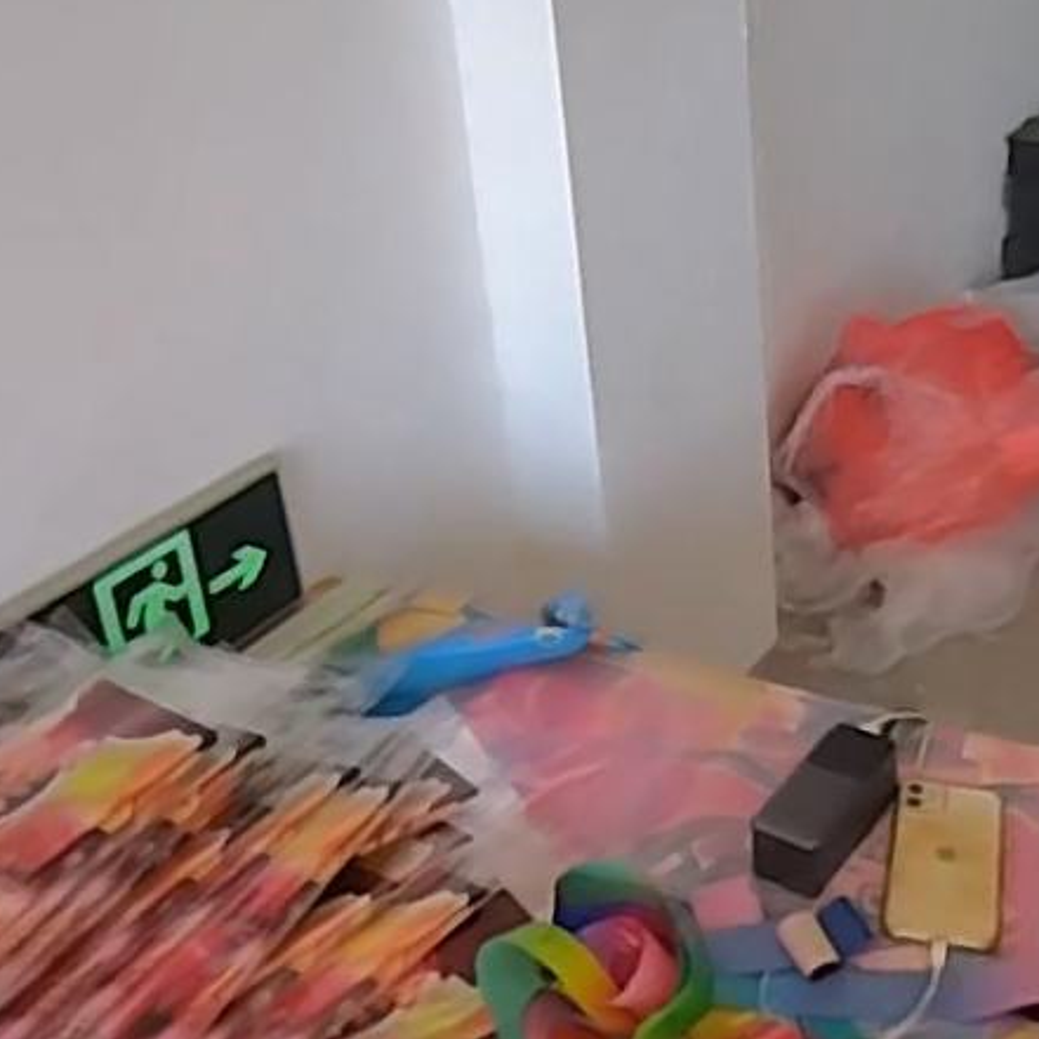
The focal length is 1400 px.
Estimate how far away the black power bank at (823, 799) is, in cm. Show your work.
Edge pixels: (885, 732), (763, 881)
Actual size across the view ≈ 14.3 cm
Apparent size = √((885 - 763)² + (881 - 732)²) = 193 px
Distance from the camera = focal length · actual size / apparent size = 1400 · 14.3 / 193 = 103.7 cm
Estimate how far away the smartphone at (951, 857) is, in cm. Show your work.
Edge pixels: (942, 782), (942, 947)
Actual size across the view ≈ 11.7 cm
Apparent size = 947 - 782 = 165 px
Distance from the camera = focal length · actual size / apparent size = 1400 · 11.7 / 165 = 99.3 cm
